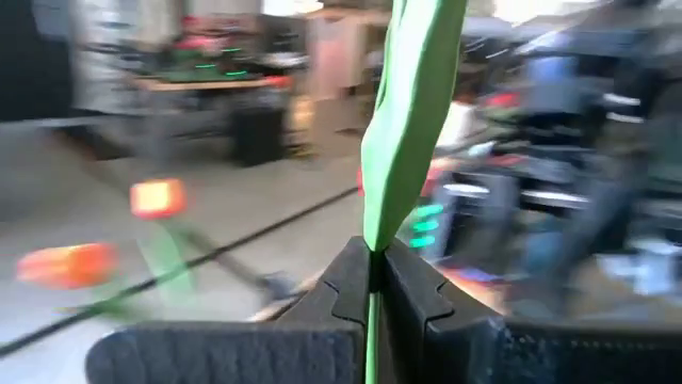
**How far is pixel (72, 261) from where the picture was taken?**
The camera is 27.9 centimetres from pixel (72, 261).

**Tell me the distance from the camera to pixel (402, 64).**
That's 8.6 centimetres.

**Pixel (329, 115) or pixel (389, 128): which one is farther away from the camera?**
Pixel (329, 115) is farther.

**depth of pixel (377, 197)**
About 9.5 centimetres.

**Of pixel (236, 61) and pixel (291, 52), which has the smaller depth?**
That's pixel (236, 61).

